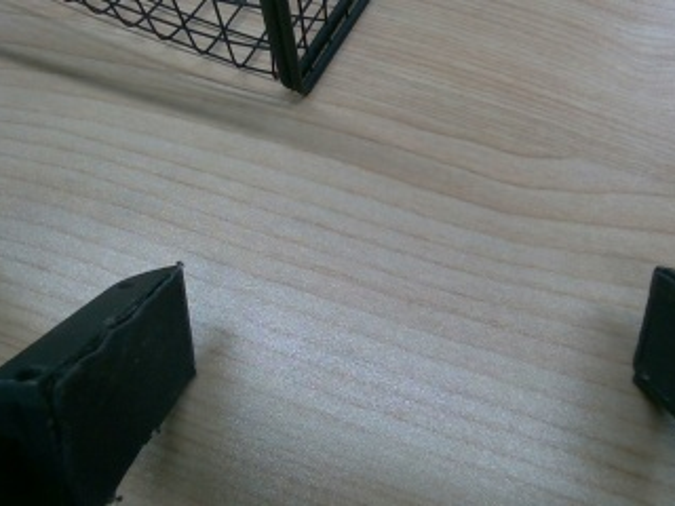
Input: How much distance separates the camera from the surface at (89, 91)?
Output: Roughly 138 millimeters from the viewpoint.
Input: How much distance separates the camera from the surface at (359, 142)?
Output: Roughly 123 millimeters from the viewpoint.
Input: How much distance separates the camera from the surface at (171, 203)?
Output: Roughly 118 millimeters from the viewpoint.
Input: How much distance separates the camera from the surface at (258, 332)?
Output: Roughly 101 millimeters from the viewpoint.
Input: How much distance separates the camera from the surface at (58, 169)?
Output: Roughly 126 millimeters from the viewpoint.
